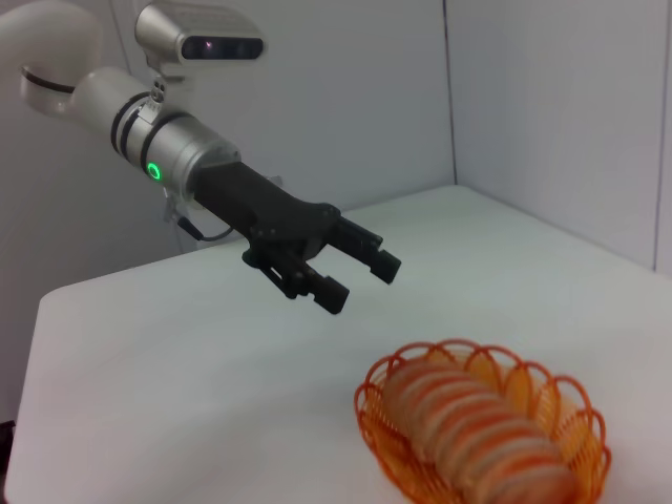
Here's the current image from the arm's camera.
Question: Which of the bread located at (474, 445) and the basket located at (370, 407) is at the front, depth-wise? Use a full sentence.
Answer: Looking at the bread located at (474, 445) and the basket located at (370, 407), the camera sits closer to the bread.

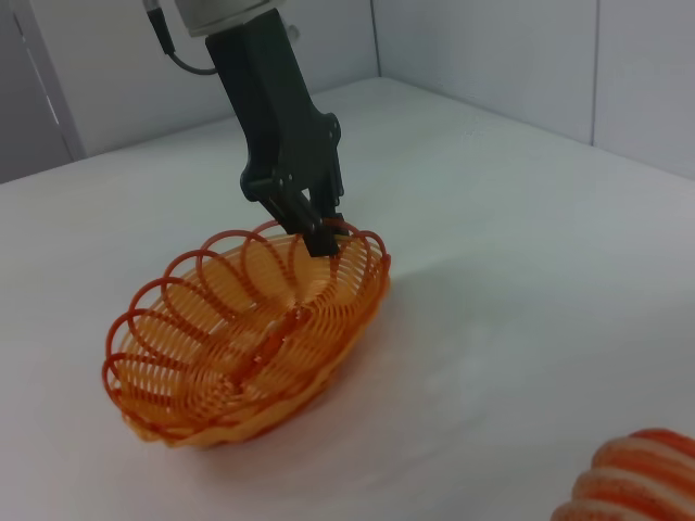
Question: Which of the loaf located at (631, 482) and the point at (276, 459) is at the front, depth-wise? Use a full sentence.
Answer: Looking at the loaf located at (631, 482) and the point at (276, 459), the camera sits closer to the loaf located at (631, 482).

